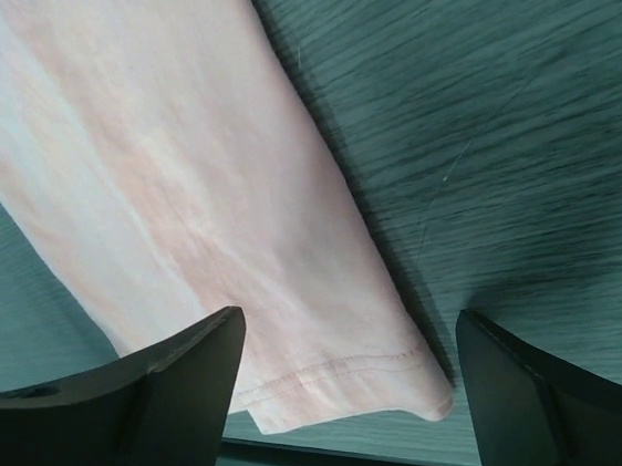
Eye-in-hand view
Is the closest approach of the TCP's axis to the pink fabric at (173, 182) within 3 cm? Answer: No.
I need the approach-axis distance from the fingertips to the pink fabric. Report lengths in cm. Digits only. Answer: 6.4
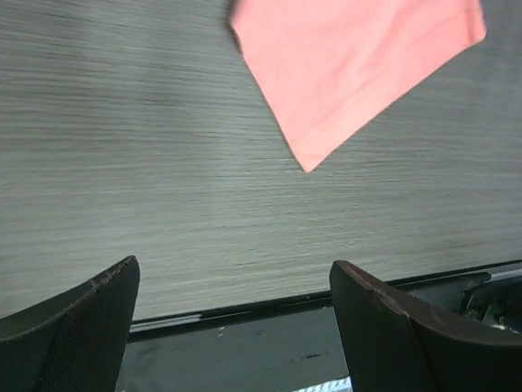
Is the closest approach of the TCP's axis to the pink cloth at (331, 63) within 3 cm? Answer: No.
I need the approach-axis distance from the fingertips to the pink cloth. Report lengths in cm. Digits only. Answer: 16.1
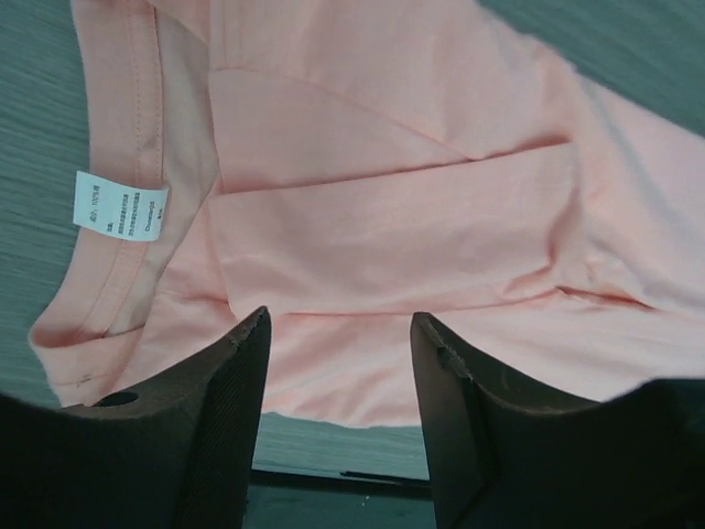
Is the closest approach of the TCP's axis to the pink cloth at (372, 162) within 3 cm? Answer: Yes.
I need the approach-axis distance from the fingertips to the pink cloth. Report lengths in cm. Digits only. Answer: 9.3
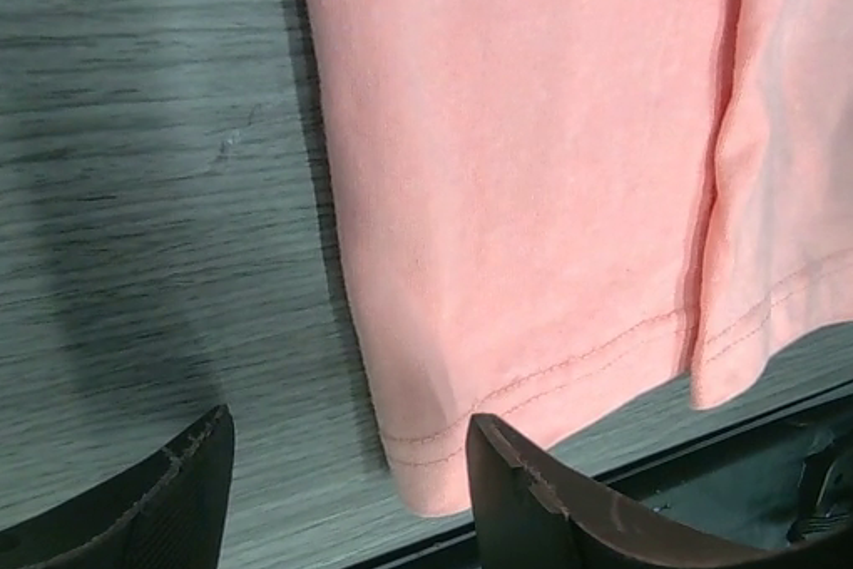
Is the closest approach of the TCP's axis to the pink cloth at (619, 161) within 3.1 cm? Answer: No.
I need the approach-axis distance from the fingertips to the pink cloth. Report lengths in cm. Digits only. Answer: 6.7
